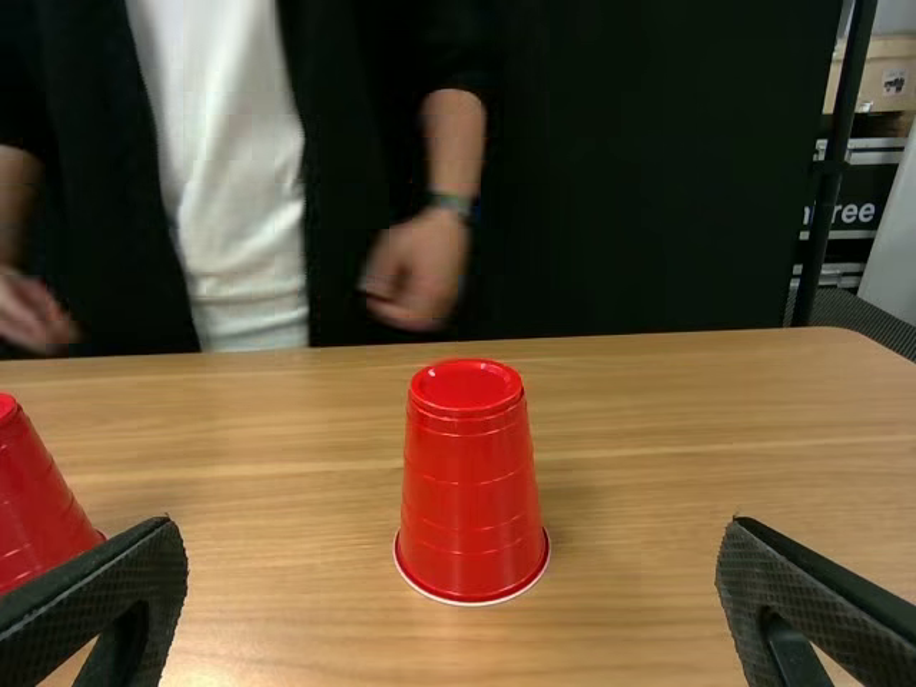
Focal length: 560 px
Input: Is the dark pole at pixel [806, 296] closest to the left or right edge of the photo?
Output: right
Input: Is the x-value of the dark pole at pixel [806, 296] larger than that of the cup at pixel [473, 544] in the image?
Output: yes
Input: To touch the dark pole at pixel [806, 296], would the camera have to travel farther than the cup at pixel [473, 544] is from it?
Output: yes
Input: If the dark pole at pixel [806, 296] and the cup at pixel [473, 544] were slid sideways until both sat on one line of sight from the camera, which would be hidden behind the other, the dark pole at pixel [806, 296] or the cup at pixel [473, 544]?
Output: the dark pole
